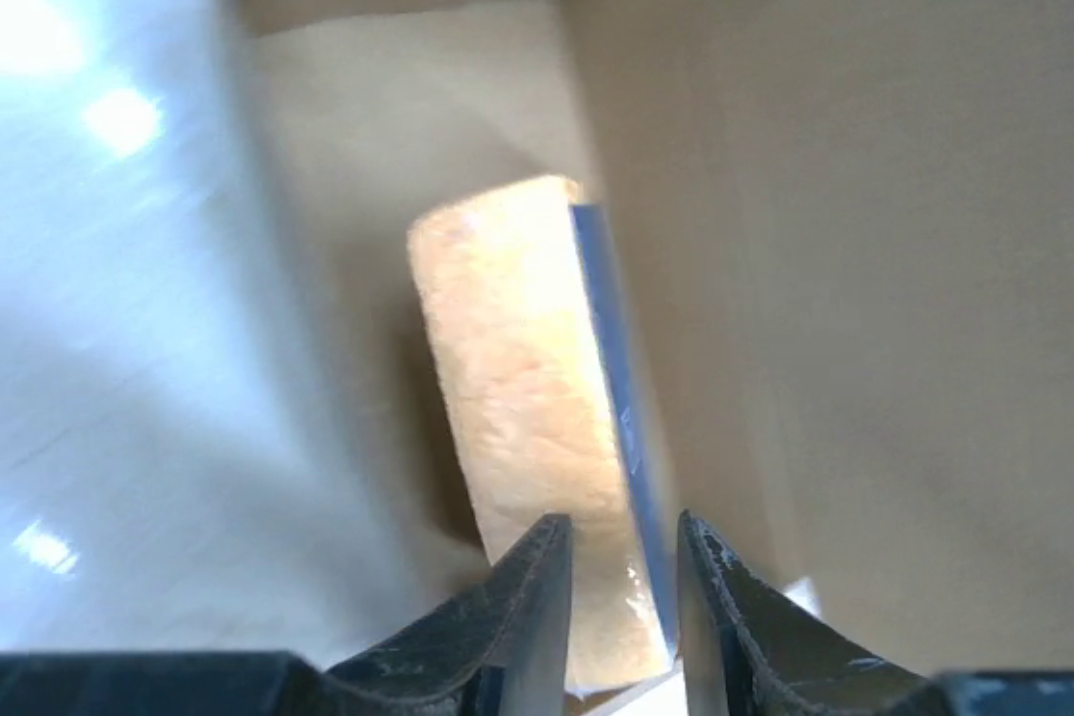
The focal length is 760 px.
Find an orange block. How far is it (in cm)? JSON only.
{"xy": [507, 370], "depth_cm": 14.7}
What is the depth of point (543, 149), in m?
0.214
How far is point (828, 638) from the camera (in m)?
0.087
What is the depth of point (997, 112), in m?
0.131
